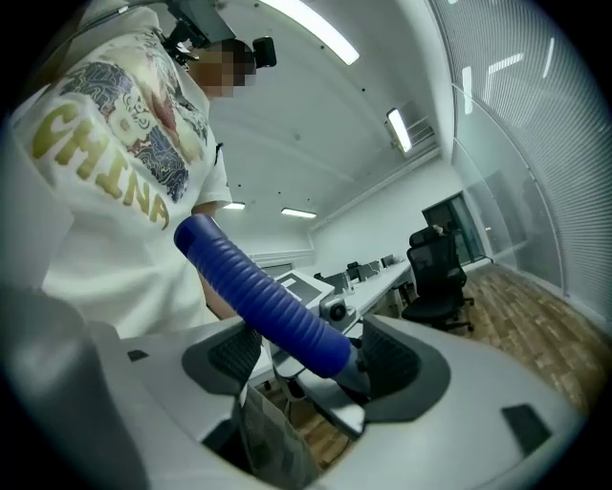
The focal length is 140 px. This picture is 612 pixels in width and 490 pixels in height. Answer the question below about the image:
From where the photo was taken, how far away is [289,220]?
5.036 m

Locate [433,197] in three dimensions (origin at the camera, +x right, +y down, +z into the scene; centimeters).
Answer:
(315.6, -125.5, 291.0)

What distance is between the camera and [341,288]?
65.99 inches

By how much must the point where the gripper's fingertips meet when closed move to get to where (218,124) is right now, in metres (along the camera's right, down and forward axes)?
(-1.425, -1.968, 1.531)

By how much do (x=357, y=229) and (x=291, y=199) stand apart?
7.327ft

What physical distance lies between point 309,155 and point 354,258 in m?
3.252

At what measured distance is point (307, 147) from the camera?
2680mm

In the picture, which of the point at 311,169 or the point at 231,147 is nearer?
the point at 231,147

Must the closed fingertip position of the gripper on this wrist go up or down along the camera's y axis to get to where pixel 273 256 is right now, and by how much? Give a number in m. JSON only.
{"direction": "down", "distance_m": 0.224}

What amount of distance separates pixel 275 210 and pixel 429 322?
446.3cm

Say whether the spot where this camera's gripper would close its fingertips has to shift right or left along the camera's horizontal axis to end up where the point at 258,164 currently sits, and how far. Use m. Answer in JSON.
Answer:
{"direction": "left", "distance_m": 1.058}

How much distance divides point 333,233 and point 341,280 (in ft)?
11.365

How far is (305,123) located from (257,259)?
342.0 cm

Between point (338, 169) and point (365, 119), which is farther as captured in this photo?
point (338, 169)

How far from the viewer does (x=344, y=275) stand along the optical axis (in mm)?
1655

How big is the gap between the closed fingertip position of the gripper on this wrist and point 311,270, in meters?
5.245

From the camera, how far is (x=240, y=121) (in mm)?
1735

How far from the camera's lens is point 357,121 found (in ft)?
7.433

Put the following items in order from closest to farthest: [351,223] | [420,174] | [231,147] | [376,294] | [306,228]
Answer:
[376,294] < [231,147] < [420,174] < [351,223] < [306,228]

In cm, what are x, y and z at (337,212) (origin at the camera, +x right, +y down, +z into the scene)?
(89.4, -110.9, 460.9)

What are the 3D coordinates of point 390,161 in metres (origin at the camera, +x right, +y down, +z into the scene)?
(2.247, -2.380, 3.366)

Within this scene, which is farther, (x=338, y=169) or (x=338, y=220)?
(x=338, y=220)

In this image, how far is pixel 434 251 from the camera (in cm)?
126.5

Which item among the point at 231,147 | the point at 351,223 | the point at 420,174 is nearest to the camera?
the point at 231,147

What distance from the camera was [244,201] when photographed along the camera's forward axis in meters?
3.594

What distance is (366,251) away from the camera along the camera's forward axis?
4238 mm

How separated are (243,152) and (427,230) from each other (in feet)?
10.417
